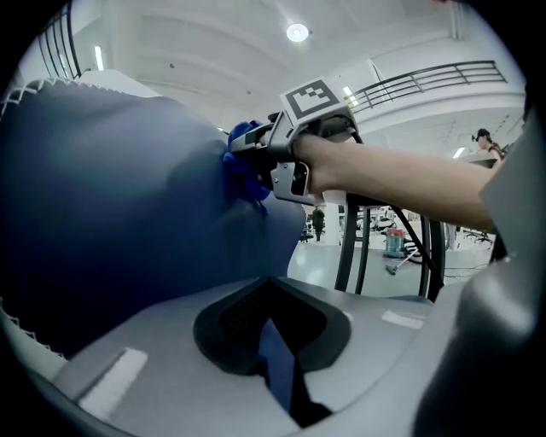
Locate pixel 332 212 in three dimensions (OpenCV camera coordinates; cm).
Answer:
(139.7, -7.9, 272.8)

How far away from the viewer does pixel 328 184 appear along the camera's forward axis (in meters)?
0.151

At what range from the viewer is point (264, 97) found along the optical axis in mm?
4189

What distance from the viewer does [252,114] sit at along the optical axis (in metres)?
5.027

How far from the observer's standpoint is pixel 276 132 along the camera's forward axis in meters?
0.146

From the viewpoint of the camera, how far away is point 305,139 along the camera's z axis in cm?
14.1

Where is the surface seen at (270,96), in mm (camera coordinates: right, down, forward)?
(27, -4743, 4001)

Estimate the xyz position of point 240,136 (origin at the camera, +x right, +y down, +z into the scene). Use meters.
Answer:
(-0.049, -0.131, 0.189)

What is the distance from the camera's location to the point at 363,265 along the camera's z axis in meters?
0.732

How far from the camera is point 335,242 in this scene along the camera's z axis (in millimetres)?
2708

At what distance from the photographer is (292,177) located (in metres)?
0.157

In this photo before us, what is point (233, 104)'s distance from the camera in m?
4.453
